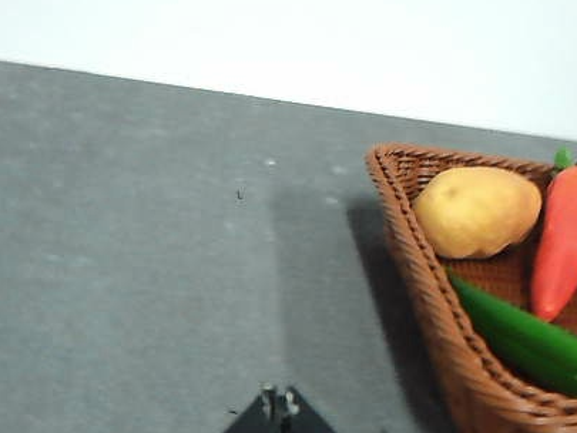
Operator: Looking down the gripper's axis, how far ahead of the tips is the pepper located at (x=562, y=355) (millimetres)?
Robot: 175 millimetres
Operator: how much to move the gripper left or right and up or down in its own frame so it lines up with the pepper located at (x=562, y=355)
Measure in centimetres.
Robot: 14.0 centimetres right and 7.7 centimetres down
